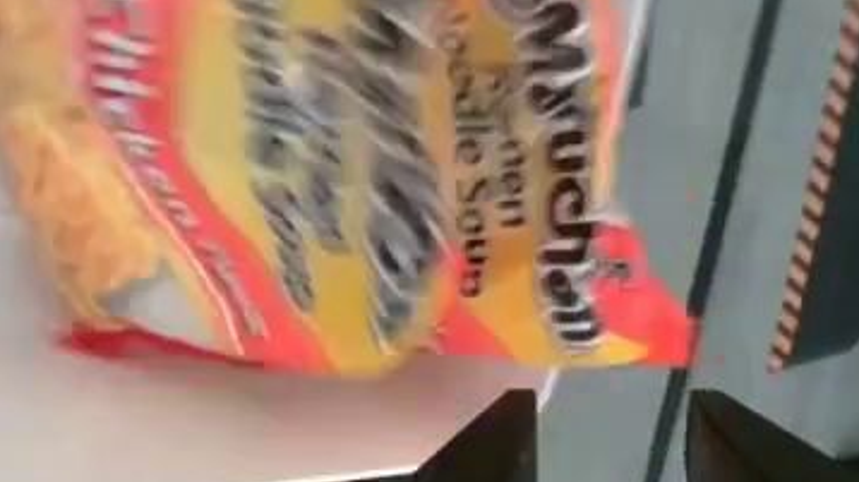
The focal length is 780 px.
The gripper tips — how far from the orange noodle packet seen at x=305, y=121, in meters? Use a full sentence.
The gap between the jaw tips and the orange noodle packet seen at x=305, y=121 is about 0.079 m.
